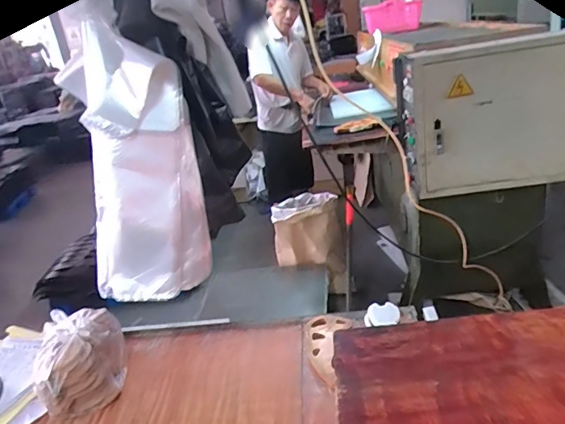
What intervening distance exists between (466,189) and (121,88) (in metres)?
1.293

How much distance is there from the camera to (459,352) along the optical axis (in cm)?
71.3

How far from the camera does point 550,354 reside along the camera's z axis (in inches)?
26.16

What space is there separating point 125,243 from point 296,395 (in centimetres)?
48.5

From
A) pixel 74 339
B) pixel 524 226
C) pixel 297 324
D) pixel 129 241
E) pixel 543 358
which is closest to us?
pixel 543 358

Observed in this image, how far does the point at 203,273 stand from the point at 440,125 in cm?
98.5

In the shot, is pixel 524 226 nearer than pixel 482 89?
No

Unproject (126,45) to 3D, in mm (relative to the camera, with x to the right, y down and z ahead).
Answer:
(-254, -271, 734)

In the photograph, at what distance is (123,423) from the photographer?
0.974 m

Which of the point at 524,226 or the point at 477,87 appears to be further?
the point at 524,226

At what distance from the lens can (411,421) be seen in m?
0.611

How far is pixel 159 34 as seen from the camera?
29.87 inches

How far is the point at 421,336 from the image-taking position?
0.760 meters

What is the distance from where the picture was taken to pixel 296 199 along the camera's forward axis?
8.107ft

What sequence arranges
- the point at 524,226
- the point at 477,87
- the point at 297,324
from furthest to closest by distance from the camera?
the point at 524,226, the point at 477,87, the point at 297,324

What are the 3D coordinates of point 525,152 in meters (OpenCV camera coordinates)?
(0.832, -0.202, 1.540)

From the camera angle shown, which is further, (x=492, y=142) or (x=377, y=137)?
(x=377, y=137)

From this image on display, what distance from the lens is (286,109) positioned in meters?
2.583

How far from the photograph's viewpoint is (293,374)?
101.9 centimetres

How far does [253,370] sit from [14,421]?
525mm

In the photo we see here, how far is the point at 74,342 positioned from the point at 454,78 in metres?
1.285

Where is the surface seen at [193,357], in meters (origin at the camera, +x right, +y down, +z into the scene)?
(-0.222, 0.364, 1.126)

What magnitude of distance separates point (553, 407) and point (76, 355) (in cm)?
89.6
